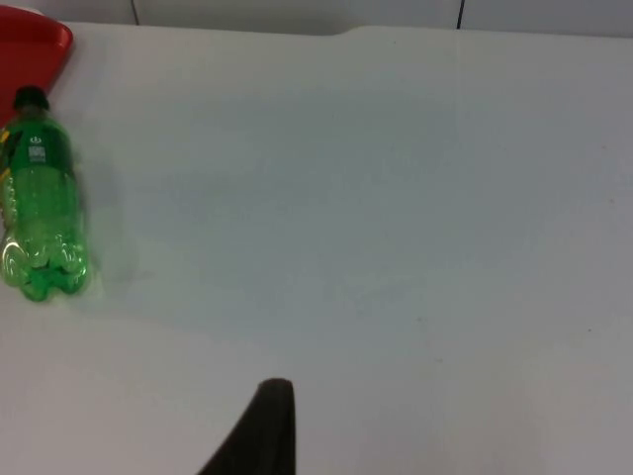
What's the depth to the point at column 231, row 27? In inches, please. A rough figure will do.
30 inches.
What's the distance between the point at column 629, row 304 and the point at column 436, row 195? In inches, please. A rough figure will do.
7 inches.
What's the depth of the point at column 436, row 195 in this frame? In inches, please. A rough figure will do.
22 inches.
